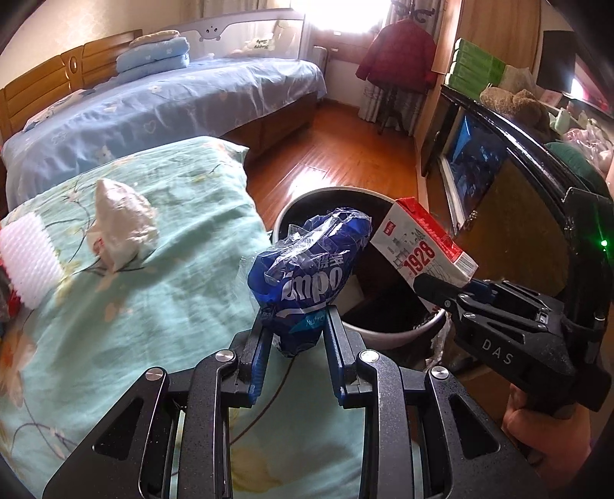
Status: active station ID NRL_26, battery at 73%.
> Compute the depth of the green flowered cover @ (134, 307) in camera coordinates.
14.1 centimetres.
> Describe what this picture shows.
Two black grippers hold a crumpled blue wrapper and a red and white box near a round bin, in a bedroom with a bed and a cloth-covered surface.
> For this image, determine the depth of the blue sheet @ (173, 111).
49.5 centimetres.
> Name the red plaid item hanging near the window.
A jacket
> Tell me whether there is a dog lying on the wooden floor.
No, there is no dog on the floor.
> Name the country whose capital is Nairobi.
Nairobi is the capital of Kenya.
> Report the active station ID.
NRL_26
